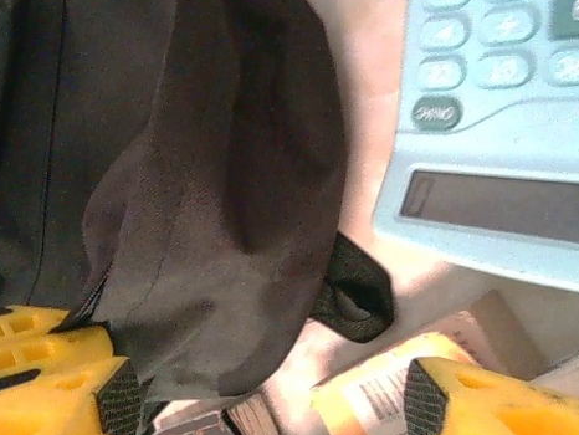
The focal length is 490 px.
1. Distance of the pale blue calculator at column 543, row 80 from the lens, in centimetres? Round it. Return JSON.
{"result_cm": 15}
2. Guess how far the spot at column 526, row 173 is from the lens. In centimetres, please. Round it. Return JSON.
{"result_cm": 15}
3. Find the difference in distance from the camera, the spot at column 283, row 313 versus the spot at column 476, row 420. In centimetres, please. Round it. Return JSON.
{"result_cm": 16}
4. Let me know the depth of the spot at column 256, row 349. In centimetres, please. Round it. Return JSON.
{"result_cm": 24}
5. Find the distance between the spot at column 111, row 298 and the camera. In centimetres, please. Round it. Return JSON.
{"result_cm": 18}
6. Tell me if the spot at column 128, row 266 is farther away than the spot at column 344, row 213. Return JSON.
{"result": false}
